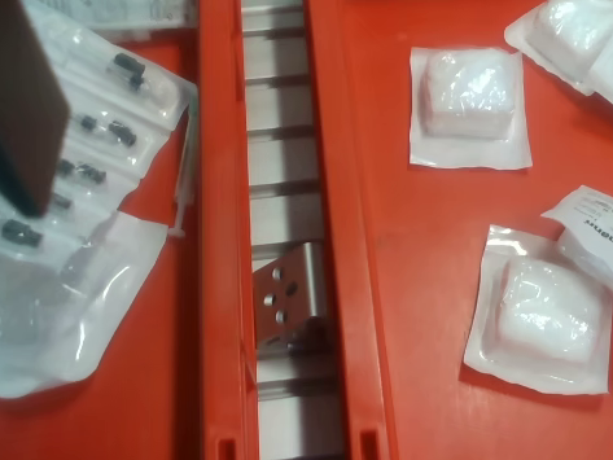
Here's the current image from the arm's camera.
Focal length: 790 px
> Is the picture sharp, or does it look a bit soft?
It looks a bit soft and grainy, with bright glare on the shiny wrappers.
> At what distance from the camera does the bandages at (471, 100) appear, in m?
0.452 metres
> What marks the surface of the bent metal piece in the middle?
Several round holes
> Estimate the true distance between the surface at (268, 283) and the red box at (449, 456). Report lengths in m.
0.125 metres
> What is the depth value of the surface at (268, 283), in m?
0.411 metres
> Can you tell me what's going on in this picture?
Two red bins sit side by side over a ridged metallic surface, the left one holding clear packets with dark-tipped items and the right one holding wrapped white bundles.
